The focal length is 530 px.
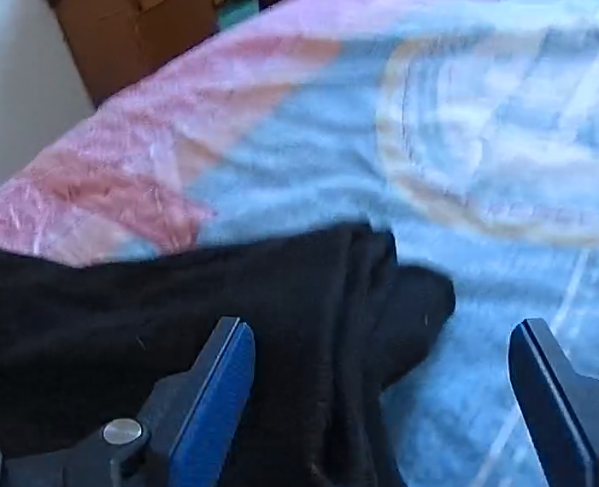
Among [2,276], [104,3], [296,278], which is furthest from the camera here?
[104,3]

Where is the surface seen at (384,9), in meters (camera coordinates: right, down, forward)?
(0.086, -0.247, 0.514)

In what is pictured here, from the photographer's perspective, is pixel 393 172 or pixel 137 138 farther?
pixel 137 138

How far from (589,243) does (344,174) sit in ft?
0.499

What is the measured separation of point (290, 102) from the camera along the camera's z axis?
0.402 metres

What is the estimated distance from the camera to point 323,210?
29.2cm

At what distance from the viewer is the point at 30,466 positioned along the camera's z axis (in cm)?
7.5

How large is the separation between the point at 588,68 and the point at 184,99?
33.1 cm

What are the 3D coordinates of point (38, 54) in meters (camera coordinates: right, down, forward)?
(-1.066, -0.708, 1.808)

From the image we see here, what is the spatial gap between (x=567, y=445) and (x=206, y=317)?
11.9cm

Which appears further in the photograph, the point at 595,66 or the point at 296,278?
the point at 595,66

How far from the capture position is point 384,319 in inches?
6.54

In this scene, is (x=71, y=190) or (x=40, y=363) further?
(x=71, y=190)

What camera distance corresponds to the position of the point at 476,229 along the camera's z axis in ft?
0.791

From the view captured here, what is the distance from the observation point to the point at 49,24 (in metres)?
1.809

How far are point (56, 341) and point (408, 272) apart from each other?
5.50 inches

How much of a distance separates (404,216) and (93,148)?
28.7cm

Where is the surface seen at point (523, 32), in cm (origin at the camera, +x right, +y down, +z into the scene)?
(18.7, -17.8, 39.1)

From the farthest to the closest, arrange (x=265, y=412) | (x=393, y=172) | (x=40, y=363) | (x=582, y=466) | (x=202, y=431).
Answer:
(x=393, y=172), (x=40, y=363), (x=265, y=412), (x=202, y=431), (x=582, y=466)

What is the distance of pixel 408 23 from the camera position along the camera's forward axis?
0.463 metres

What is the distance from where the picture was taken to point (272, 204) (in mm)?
311

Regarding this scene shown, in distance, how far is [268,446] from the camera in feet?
0.419
